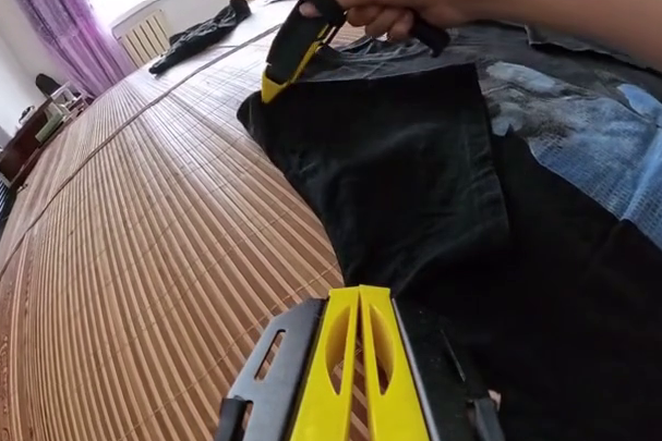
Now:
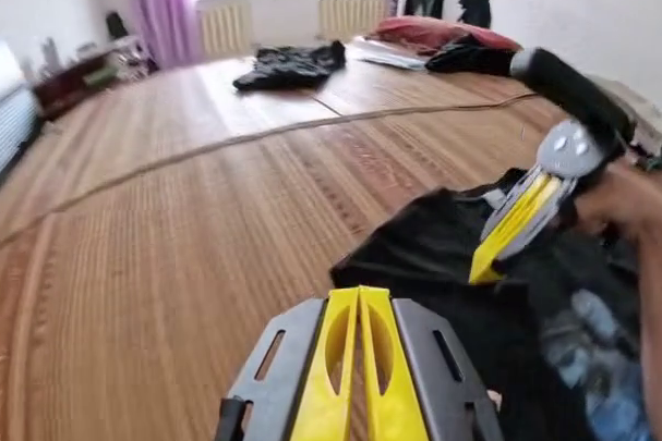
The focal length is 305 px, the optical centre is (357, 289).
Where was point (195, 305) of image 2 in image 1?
[119, 217]
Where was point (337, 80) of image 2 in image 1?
[244, 27]
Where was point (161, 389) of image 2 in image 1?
[95, 287]
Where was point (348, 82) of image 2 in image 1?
[256, 24]
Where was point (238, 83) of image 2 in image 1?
[153, 68]
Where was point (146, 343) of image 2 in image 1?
[87, 263]
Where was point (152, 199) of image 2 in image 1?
[92, 174]
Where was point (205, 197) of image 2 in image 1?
[129, 149]
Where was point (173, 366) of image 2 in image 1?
[103, 266]
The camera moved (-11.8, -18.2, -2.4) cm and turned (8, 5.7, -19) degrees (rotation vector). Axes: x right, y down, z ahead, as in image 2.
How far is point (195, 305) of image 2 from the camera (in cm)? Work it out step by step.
In image 1: (119, 217)
Lens distortion: too large to triangulate
Depth: about 35.3 cm
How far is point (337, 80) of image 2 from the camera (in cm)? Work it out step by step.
In image 1: (244, 27)
Lens distortion: too large to triangulate
Depth: about 91.3 cm
